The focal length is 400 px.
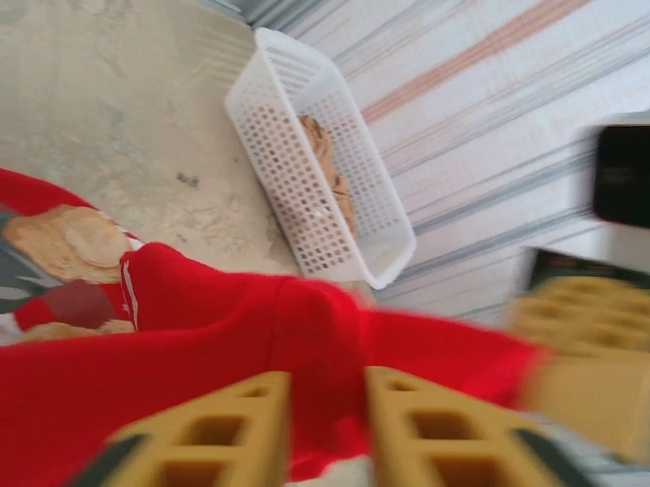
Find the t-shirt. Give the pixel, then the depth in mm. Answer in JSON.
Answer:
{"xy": [204, 346], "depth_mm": 129}

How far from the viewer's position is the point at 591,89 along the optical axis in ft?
1.912

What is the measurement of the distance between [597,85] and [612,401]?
0.635 m

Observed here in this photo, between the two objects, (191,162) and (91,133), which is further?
(191,162)

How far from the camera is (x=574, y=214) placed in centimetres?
62.6

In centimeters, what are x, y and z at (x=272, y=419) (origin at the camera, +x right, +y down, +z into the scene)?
(-0.9, 3.2, 7.1)

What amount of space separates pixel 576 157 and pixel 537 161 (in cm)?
5.3

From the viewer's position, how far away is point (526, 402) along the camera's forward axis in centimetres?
11.3

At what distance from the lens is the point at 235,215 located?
46.9 cm

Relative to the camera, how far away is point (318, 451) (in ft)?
0.340

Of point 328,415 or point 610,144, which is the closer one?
point 328,415

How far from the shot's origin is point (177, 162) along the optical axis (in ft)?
1.379

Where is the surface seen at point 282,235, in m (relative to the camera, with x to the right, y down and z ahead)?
(-0.052, -0.007, 0.540)

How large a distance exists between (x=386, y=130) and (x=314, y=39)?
0.217 meters

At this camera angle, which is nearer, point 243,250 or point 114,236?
point 114,236

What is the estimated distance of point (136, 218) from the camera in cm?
35.1

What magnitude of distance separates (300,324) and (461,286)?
2.193 feet

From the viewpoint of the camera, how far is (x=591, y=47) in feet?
1.875
